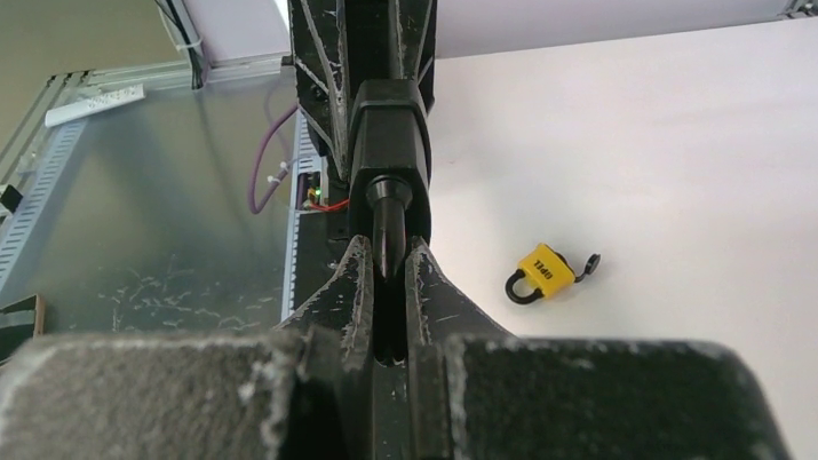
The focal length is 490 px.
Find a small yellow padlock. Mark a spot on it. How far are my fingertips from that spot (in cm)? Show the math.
Where the fingertips would meet: pixel (390, 245), depth ≈ 14.9 cm
Small yellow padlock: pixel (545, 270), depth ≈ 48.6 cm
Forward = object depth − fingertip depth = 48.6 − 14.9 = 33.7 cm
Right of the fingertips ≈ 15.1 cm
Down from the fingertips ≈ 6.6 cm
Straight-line distance = √(forward² + right² + down²) = √(33.7² + 15.1² + 6.6²) = 37.5 cm
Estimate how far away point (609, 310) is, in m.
0.48
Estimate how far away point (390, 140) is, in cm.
14.2
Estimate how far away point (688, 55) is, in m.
0.73
